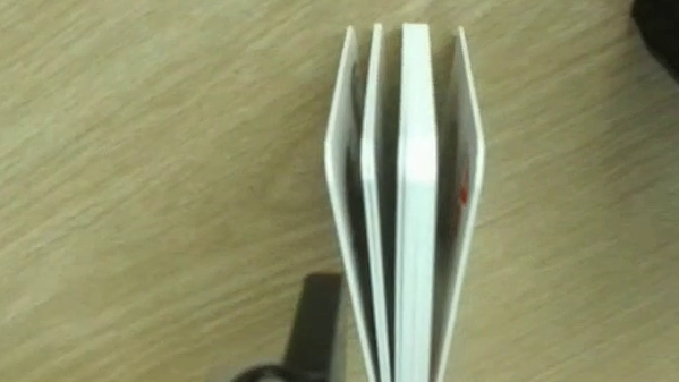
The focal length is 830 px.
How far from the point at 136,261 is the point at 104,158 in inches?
1.70

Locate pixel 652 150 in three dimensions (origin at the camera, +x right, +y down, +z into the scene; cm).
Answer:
(11.0, -1.4, 28.3)

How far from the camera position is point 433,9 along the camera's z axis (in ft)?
0.867

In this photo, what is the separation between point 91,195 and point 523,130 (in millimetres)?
154

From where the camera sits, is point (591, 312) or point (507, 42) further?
point (591, 312)

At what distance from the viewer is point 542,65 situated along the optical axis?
0.887 ft

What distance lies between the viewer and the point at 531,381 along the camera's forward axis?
0.337 meters

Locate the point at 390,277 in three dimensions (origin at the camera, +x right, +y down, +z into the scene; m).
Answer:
(0.012, 0.021, 0.199)

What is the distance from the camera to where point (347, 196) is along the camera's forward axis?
0.679ft

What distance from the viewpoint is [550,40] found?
266 millimetres

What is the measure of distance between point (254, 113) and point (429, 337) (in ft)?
0.378

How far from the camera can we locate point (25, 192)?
30.8cm

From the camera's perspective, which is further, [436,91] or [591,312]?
[591,312]

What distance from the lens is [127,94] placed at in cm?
28.6

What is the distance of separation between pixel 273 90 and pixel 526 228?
4.10 inches

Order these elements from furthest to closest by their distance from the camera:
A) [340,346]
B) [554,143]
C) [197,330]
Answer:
[197,330] > [554,143] > [340,346]

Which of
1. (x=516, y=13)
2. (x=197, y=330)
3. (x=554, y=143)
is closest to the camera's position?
(x=516, y=13)

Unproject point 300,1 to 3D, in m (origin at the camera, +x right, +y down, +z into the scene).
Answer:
(-0.012, -0.060, 0.266)

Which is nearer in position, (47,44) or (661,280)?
(47,44)

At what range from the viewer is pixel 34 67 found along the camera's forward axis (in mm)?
284

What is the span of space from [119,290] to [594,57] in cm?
19.5

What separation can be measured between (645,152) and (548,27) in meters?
0.059

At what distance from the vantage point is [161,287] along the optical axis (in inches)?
12.76
